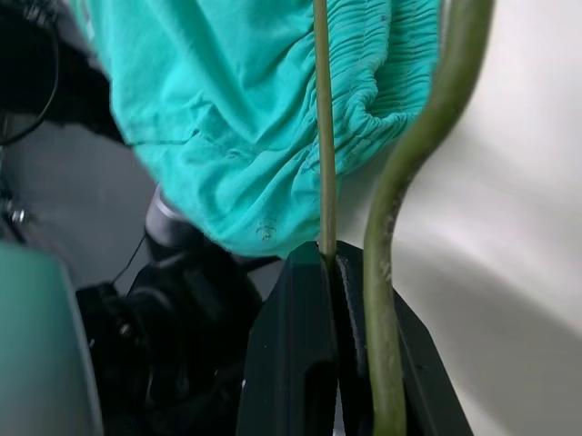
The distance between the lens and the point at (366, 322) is 2.4 inches.
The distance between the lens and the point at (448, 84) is 1.9 inches.
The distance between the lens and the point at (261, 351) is 2.5 inches.
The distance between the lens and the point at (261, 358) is 2.4 inches.
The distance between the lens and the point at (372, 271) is 2.4 inches.
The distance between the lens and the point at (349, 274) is 2.8 inches.
